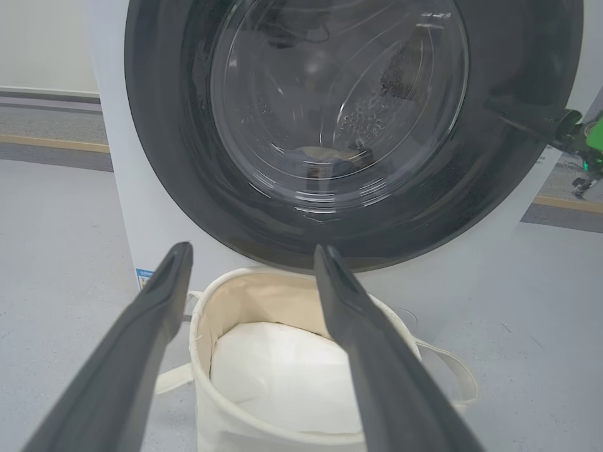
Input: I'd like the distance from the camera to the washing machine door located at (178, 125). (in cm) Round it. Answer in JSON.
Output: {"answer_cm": 36}
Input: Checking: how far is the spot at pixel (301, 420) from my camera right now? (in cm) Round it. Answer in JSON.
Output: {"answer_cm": 44}
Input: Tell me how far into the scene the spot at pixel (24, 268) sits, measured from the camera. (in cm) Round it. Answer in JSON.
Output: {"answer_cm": 68}
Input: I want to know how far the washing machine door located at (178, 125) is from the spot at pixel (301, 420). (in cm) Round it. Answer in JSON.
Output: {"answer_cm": 43}
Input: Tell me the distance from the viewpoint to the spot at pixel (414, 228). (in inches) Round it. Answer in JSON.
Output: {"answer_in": 17}
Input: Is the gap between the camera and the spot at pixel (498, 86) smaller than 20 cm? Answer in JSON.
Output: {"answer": false}
